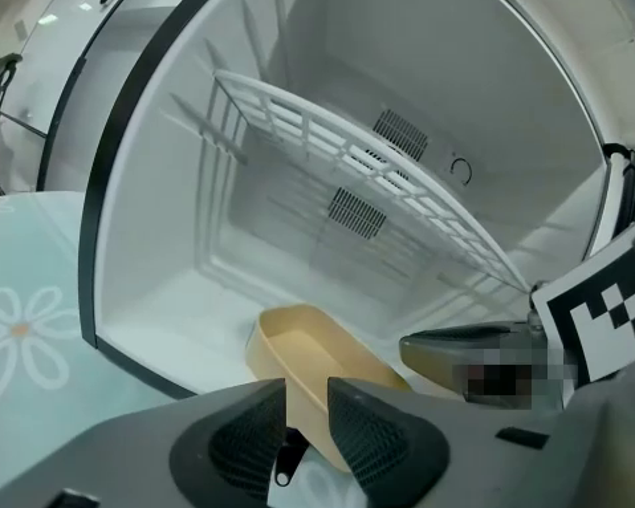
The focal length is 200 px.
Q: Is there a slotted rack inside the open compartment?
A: Yes, there is.
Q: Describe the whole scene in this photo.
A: A gripper with dark textured fingertips is at the bottom of the view, with a pale yellow oblong container at its fingers. Beyond it is an open, white-lined compartment that looks like a small fridge, with a slotted rack and vents inside. It sits on a light blue-green surface with a flower pattern, and part of a black-and-white marker shows at the right.
Q: Say the depth of pixel 184,273.
A: The distance between the lens and pixel 184,273 is 0.218 m.
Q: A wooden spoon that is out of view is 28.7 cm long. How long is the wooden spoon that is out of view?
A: The wooden spoon is 28.7 cm long.
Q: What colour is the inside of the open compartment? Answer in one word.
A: White
